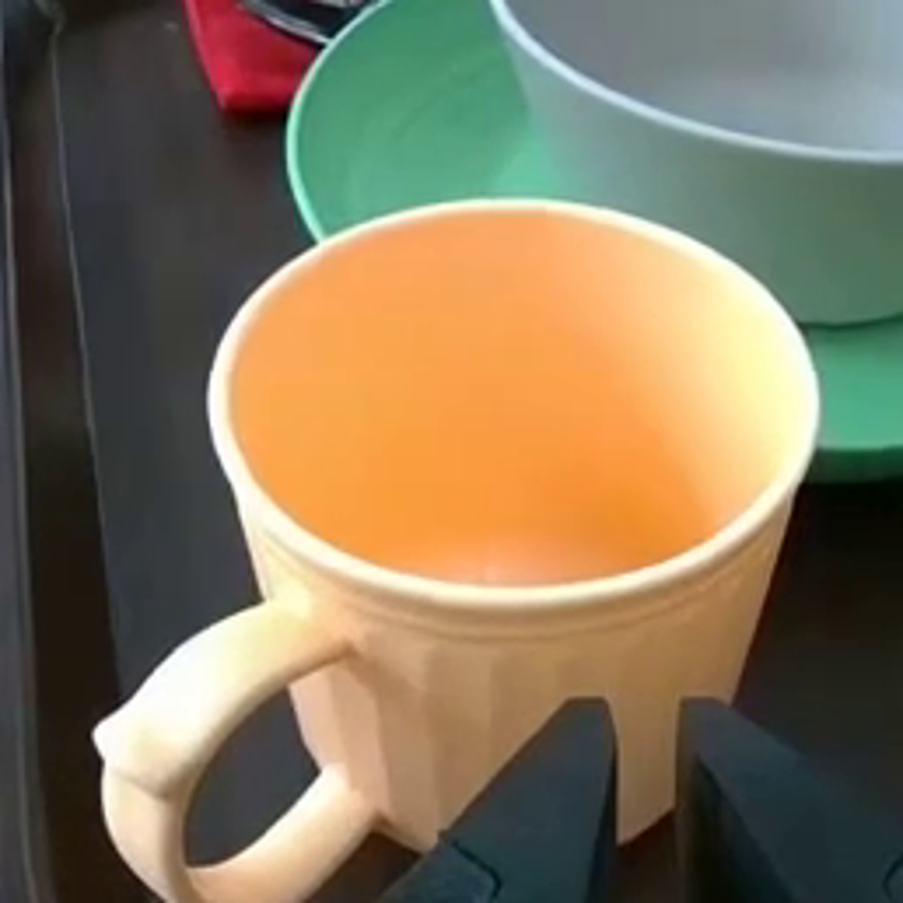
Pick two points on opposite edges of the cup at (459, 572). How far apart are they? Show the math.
Actual size ≈ 10.9 cm
Opposite edges: (378, 829), (575, 208)
Size in pixels = √((575 - 378)² + (829 - 208)²) = 651 px
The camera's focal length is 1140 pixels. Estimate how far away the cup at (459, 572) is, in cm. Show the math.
Depth = focal length · actual size / size in pixels = 1140 · 10.9 / 651 = 19.1 cm
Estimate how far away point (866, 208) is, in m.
0.258
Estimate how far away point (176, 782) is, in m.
0.140
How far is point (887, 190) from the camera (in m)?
0.252
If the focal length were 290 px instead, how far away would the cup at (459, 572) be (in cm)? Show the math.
Depth = focal length · actual size / size in pixels = 290 · 10.9 / 651 = 4.9 cm
